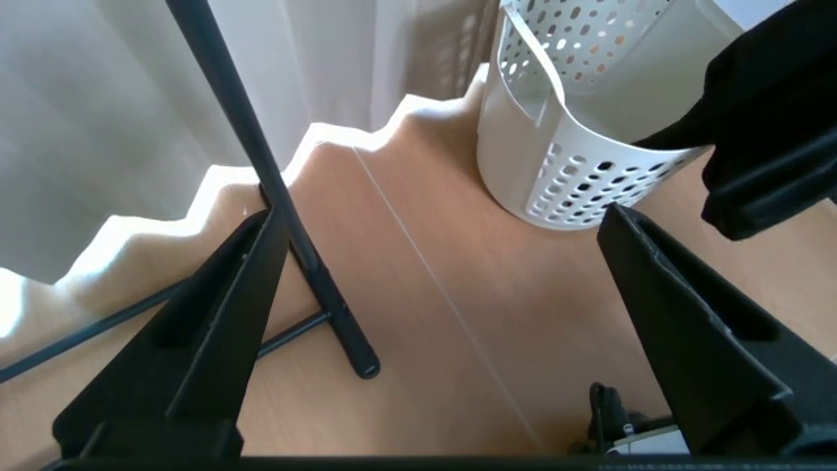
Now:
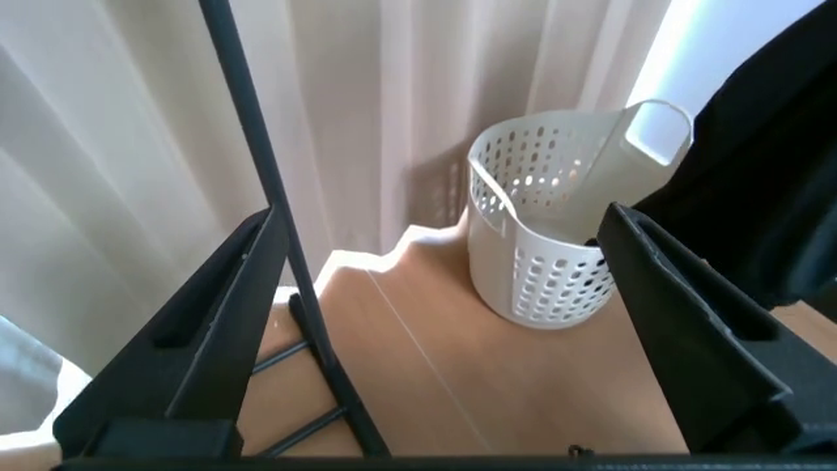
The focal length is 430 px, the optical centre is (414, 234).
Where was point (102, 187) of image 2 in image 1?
out of view
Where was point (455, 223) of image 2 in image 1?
[463, 94]
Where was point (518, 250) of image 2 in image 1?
[554, 145]
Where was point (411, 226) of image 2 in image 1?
[408, 96]
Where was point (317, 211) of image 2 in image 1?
[289, 72]
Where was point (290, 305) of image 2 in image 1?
[260, 190]
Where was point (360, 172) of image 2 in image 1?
[347, 19]
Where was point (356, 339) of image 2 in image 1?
[341, 232]
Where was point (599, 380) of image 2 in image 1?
[610, 288]
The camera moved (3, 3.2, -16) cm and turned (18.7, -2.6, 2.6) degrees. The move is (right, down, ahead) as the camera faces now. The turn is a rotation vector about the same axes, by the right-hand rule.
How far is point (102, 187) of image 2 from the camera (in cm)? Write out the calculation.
Match in image 1: out of view, so can't triangulate
Depth ≈ 56.7 cm
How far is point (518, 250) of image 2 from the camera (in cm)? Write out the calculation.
Match in image 1: (554, 145)
Lens distortion: small
With the camera's turn undone = (554, 145) rotated by (-18.7, 2.6, -2.6) degrees = (573, 280)
Shift in x = 573 - 518 = 55 px
Pixels from centre = 573 - 414 = 159 px
Depth = (focal length * move right - pixels from centre * move ahead) / shift = (430 * 3 - 159 * (-16)) / 55 = (1290 - (-2544)) / 55 = 3834 / 55 = 69.7 cm
